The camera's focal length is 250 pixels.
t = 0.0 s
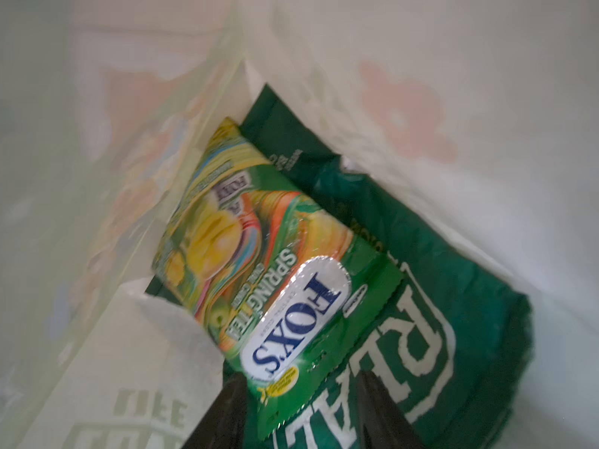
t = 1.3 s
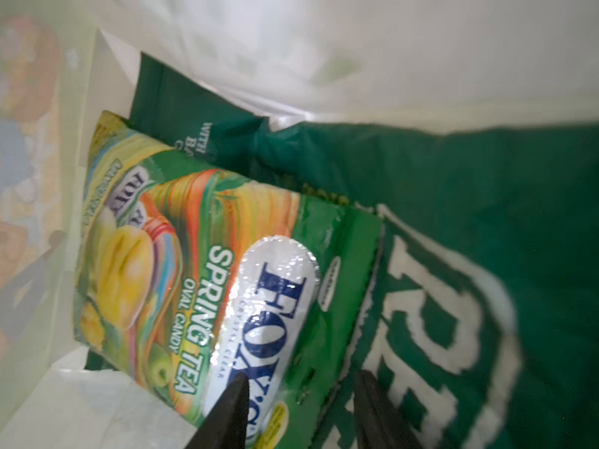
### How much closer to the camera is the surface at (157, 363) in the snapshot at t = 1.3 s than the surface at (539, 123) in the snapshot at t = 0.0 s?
3.1 cm

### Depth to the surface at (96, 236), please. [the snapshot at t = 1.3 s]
12.8 cm

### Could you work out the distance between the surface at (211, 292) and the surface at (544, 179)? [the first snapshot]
19.9 cm

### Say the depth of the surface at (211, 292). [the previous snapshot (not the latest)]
16.7 cm

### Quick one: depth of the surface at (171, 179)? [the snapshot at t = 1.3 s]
11.6 cm

